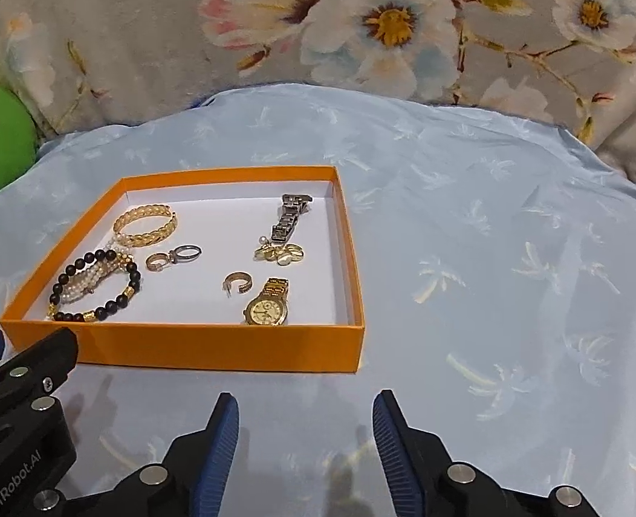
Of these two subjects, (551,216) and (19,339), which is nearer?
(19,339)

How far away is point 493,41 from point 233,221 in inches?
17.42

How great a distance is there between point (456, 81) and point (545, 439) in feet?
1.645

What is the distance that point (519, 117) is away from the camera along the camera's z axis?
0.504 m

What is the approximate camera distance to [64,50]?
435 mm

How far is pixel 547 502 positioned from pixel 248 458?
11.9 centimetres

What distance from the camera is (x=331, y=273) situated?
0.250 metres

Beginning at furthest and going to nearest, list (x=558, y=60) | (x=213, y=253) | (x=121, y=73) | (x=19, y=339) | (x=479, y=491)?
1. (x=121, y=73)
2. (x=558, y=60)
3. (x=213, y=253)
4. (x=19, y=339)
5. (x=479, y=491)

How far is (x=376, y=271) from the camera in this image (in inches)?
9.98

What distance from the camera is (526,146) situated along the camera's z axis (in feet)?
1.406

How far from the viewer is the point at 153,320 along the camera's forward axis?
0.684 feet

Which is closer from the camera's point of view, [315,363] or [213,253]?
[315,363]

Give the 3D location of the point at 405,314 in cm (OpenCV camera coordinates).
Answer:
(5.2, 3.3, 21.7)

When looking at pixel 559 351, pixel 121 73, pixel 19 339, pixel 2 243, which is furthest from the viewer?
pixel 121 73

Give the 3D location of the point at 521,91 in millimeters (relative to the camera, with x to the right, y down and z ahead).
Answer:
(307, -266, 471)

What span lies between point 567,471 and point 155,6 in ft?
2.132

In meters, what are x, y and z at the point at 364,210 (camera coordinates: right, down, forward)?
(0.040, -0.043, 0.326)

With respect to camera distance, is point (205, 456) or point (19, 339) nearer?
point (205, 456)

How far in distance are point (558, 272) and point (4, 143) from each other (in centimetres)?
76.4

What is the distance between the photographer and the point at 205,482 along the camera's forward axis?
70 millimetres

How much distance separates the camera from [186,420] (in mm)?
152

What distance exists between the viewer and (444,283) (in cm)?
24.4

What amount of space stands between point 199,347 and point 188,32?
489 mm
